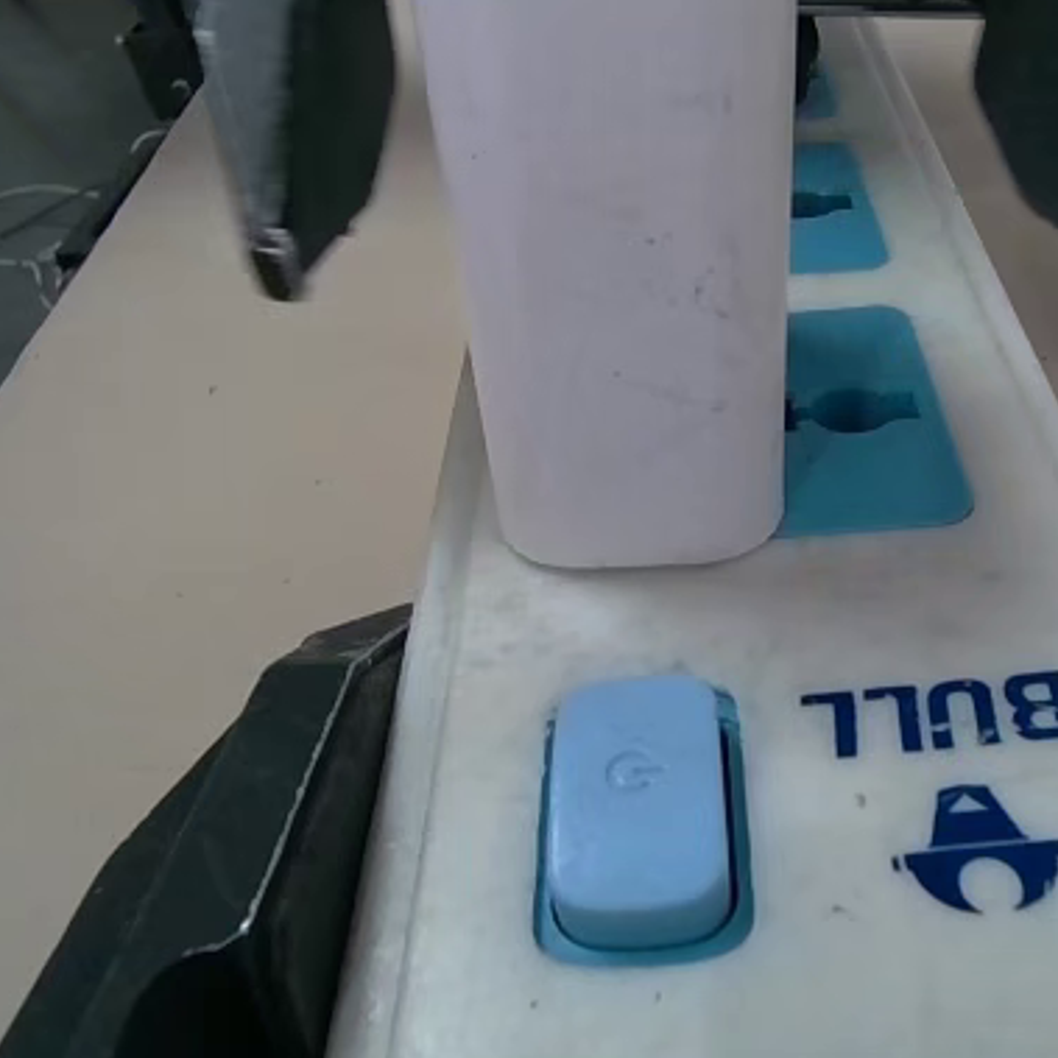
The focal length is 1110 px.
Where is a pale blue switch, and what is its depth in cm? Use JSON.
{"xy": [635, 863], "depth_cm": 6.6}
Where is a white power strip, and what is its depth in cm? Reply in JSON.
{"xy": [891, 981], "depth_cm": 6.3}
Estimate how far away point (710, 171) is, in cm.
7.1
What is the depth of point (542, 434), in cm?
8.0
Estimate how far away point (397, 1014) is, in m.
0.062
